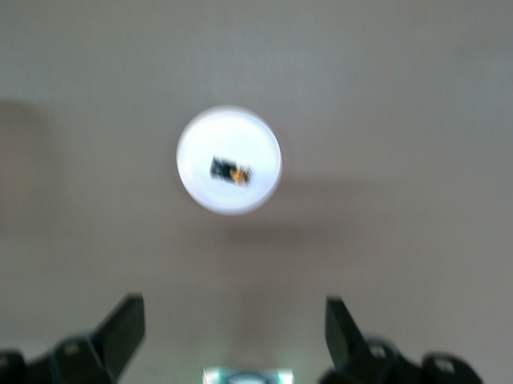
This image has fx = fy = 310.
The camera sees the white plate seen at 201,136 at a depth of 0.546 metres.
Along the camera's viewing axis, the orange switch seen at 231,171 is 0.534 metres out.
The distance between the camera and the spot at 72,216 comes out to 0.596 metres.
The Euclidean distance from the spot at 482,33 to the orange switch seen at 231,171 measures 0.475 metres.
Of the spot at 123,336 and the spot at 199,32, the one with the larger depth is the spot at 199,32.
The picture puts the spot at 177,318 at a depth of 0.639 metres.
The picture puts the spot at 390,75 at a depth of 0.526 metres.
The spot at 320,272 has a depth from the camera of 0.608 metres.
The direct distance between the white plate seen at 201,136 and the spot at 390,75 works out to 0.342 metres.
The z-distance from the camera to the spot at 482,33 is 0.509 metres.
